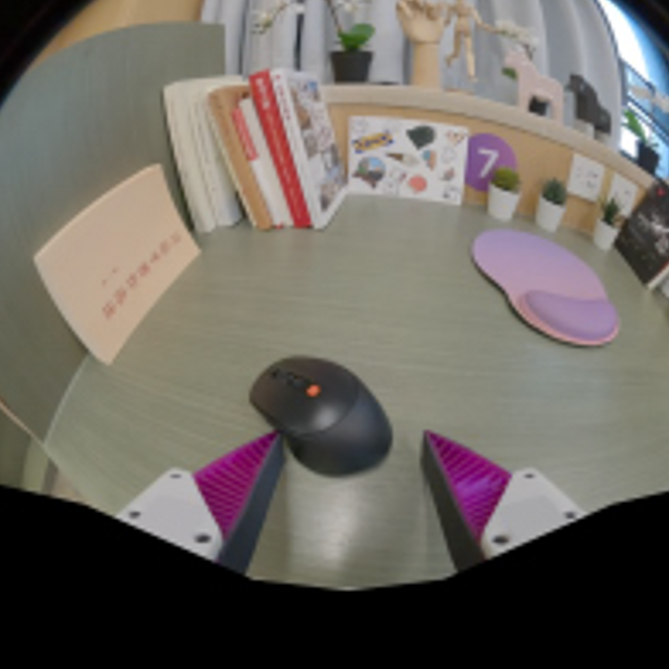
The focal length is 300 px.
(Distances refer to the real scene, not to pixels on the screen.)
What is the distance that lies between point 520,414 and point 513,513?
0.165 metres

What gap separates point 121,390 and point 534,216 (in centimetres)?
71.2

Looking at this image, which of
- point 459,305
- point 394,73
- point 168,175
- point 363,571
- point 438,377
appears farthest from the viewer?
point 394,73

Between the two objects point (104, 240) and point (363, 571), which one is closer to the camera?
point (363, 571)

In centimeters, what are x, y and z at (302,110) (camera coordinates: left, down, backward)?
(4.9, -30.3, -32.1)

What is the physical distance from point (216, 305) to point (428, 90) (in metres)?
0.473

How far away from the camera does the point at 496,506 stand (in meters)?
0.077

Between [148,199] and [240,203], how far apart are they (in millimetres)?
175

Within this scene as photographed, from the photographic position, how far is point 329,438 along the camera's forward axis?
0.174m

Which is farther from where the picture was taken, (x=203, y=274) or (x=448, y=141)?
(x=448, y=141)

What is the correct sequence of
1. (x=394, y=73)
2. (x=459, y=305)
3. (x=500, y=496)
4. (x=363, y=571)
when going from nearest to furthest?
(x=500, y=496) < (x=363, y=571) < (x=459, y=305) < (x=394, y=73)

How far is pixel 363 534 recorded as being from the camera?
157 mm

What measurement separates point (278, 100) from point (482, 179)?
0.385m

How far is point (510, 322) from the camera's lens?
0.274 metres

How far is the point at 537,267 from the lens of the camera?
33.6 cm

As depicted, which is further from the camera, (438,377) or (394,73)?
(394,73)

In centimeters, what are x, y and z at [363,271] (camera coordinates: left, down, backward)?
(-3.3, -7.3, -34.1)

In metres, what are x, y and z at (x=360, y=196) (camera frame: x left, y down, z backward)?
(-0.045, -0.252, -0.504)

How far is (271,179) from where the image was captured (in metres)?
0.370

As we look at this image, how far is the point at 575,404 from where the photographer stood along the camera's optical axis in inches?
7.85

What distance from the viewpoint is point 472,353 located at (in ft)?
0.822

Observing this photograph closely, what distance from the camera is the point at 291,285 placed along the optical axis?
328 millimetres

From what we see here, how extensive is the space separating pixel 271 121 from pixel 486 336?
360 millimetres
